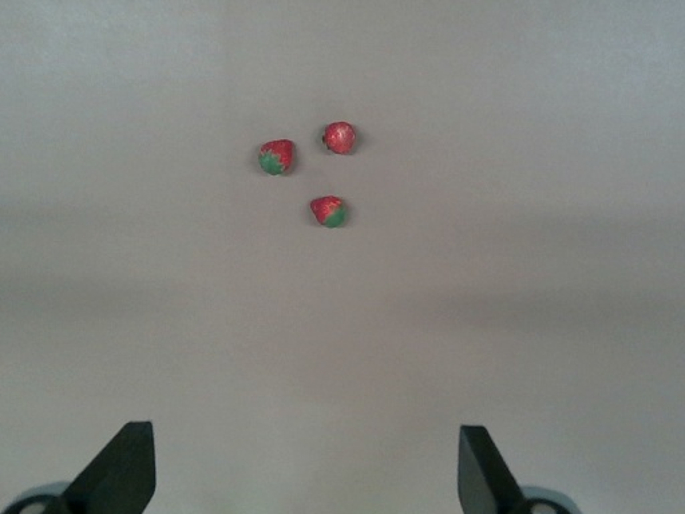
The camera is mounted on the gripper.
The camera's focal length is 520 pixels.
> i need the depth for the spot at (115, 76)
Round it. Tell me briefly.
Close to 51 cm.
> How far is the spot at (518, 264) located from the spot at (666, 213)? Round it. Tell me briefly.
~16 cm
> If I'm looking through this camera, how far away is the spot at (106, 135)? Round it. Tell me briefly.
Estimated at 53 cm.
> Work out how far the spot at (411, 24) is from the camera's viewpoint. Round it. Tell me briefly.
49 cm or so.
